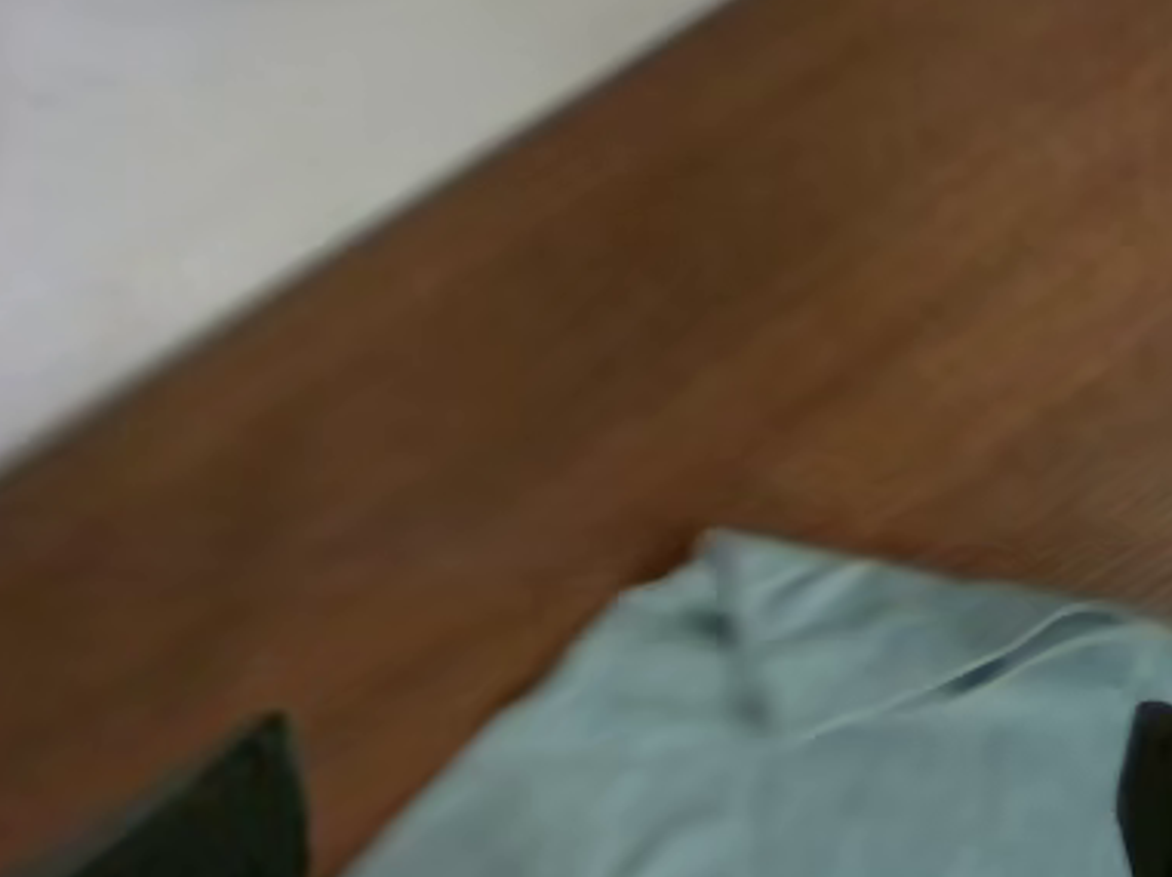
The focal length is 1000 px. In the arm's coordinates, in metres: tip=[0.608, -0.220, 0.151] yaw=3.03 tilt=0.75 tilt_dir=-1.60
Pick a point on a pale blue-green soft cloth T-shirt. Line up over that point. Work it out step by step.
Pale blue-green soft cloth T-shirt: at (795, 776)
Where the gripper would land: (758, 729)
Error right in the image ≈ 0.008 m
Error up in the image ≈ -0.011 m
Image right, in the arm's axes = (cos(yaw), sin(yaw)) = (cos(3.03), sin(3.03)) = (-0.994, 0.111)
Image up, in the arm's axes = (-sin(yaw), cos(yaw)) = (-0.111, -0.994)
Move = error right × image right + error up × image up = 0.008 × (-0.994, 0.111) + (-0.011) × (-0.111, -0.994) = (-0.007, 0.012) m
Target = tip + move = (0.608, -0.220) + (-0.007, 0.012) = (0.601, -0.208) m
Length of the move = √((-0.007)² + 0.012²) = 0.014 m
Already lined up (within 0.02 m)? 0.014 < 0.02, so yes
